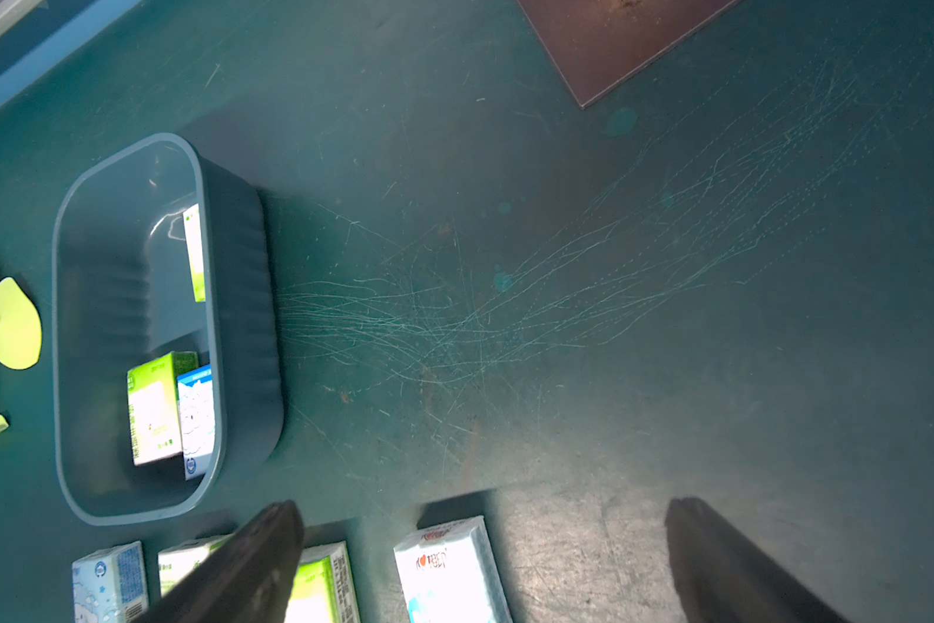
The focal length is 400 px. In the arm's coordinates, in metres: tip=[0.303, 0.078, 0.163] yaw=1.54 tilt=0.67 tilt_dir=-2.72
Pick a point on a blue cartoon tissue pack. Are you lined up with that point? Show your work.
Blue cartoon tissue pack: pixel (112, 597)
Where the gripper would land, going straight down: (559, 432)
Gap right in the picture ≈ -0.355 m
Gap up in the picture ≈ -0.139 m
Picture right, in the arm's axes = (cos(yaw), sin(yaw)) = (cos(1.54), sin(1.54)) = (0.031, 1.000)
Picture up, in the arm's axes = (-sin(yaw), cos(yaw)) = (-1.000, 0.031)
Move = gap right × picture right + gap up × picture up = -0.355 × (0.031, 1.000) + (-0.139) × (-1.000, 0.031) = (0.128, -0.359) m
New position = tip + move = (0.303, 0.078) + (0.128, -0.359) = (0.431, -0.281) m
Distance to move = √(0.128² + (-0.359)²) = 0.381 m
Lined up (within 0.02 m)? 0.381 ≥ 0.02, so no
